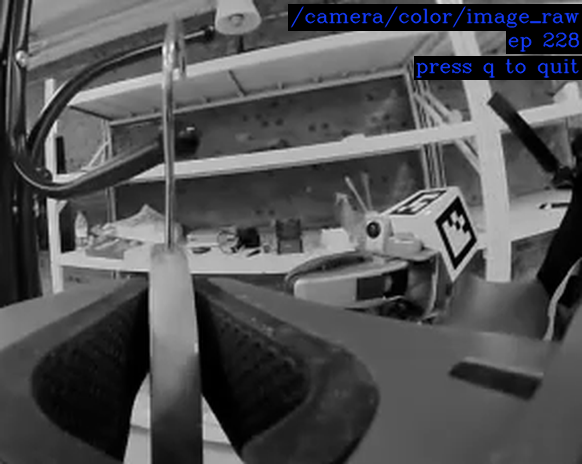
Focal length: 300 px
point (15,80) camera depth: 0.1 m
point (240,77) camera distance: 1.4 m
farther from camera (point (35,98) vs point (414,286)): point (35,98)
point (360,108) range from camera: 1.8 m
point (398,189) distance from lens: 1.9 m
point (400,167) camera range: 1.8 m
